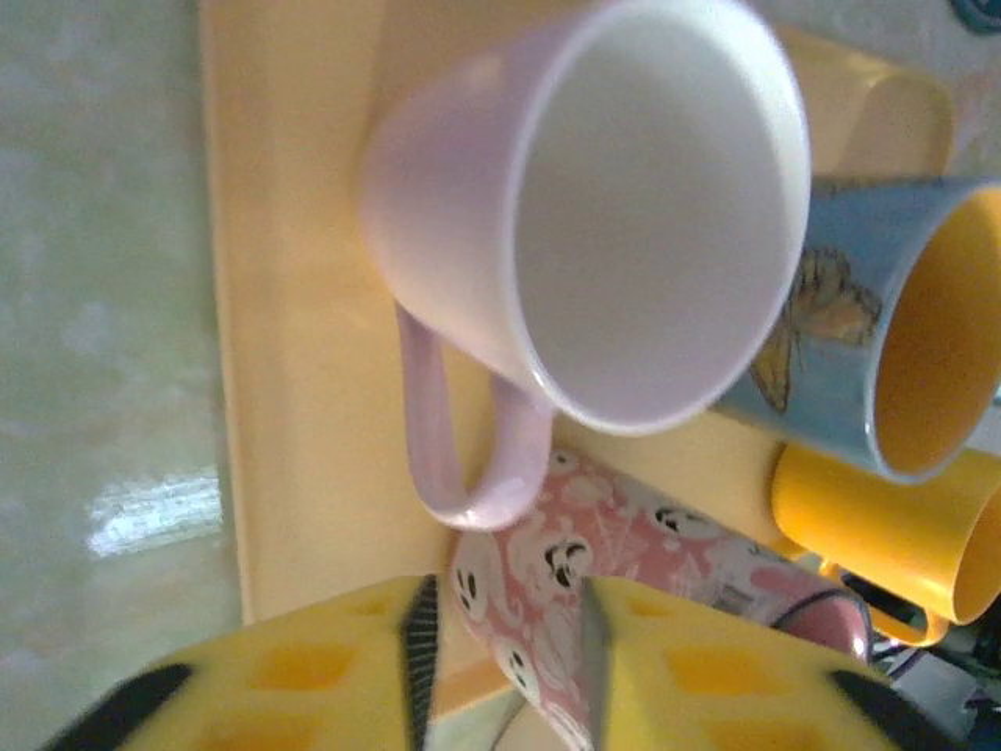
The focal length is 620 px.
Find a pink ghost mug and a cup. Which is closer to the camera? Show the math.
Pink ghost mug: pixel (599, 523), depth ≈ 19.4 cm
Cup: pixel (873, 371), depth ≈ 14.7 cm
Depths: 14.7 < 19.4
Answer: cup
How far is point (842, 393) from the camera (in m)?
0.155
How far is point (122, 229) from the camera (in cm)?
15.6
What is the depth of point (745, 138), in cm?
12.8
